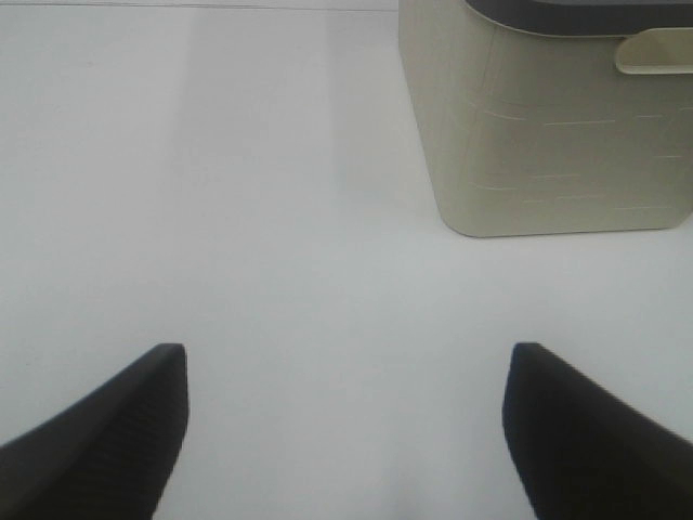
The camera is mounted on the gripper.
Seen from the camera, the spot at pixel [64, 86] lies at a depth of 552 millimeters.
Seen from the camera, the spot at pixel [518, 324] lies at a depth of 402 millimeters.
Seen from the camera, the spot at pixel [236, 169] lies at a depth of 488 millimeters.
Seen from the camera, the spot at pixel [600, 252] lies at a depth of 448 millimeters.
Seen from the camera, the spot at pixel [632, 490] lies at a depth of 74 millimeters.
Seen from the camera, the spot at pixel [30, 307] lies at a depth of 393 millimeters.
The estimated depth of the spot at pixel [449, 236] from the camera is 451 millimeters.
